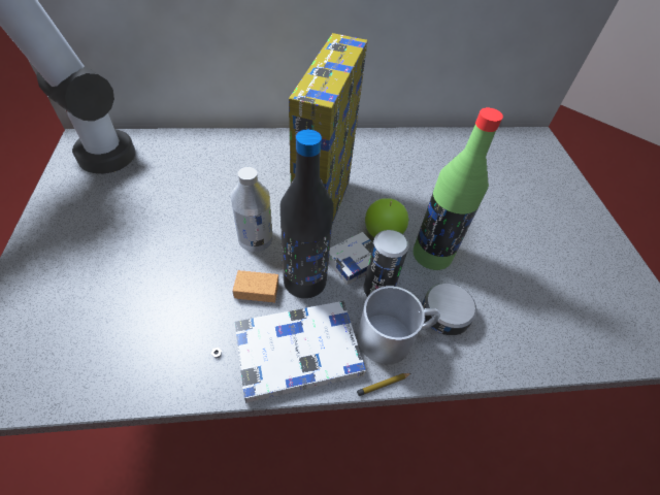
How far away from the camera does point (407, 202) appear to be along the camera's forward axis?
2.813ft

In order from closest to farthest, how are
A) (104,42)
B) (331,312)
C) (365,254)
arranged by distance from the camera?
(331,312), (365,254), (104,42)

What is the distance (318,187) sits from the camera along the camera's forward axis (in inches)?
20.96

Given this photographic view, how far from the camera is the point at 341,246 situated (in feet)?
2.417

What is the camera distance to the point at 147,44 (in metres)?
0.827

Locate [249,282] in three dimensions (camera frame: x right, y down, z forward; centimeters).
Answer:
(-13.5, 5.7, 68.0)

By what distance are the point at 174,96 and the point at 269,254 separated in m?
0.458

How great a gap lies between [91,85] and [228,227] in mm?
348

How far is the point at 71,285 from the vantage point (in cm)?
68.4

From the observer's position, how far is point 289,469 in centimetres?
133.3

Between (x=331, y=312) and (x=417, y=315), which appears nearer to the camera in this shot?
(x=417, y=315)

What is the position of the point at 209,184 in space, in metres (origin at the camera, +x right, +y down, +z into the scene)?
(-0.252, -0.133, 0.856)

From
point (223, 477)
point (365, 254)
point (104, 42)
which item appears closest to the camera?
point (365, 254)

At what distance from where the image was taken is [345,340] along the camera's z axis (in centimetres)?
62.9

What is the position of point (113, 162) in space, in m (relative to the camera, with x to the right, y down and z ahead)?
(-0.445, -0.175, 0.842)

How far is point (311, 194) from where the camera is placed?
0.531 meters

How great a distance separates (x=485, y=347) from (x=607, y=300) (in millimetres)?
266

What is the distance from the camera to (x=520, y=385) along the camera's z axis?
623mm

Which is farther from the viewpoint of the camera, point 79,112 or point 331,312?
point 79,112

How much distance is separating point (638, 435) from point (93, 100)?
1.950 meters

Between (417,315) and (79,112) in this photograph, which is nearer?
(417,315)

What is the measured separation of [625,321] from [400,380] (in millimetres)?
423

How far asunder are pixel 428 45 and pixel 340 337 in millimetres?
659
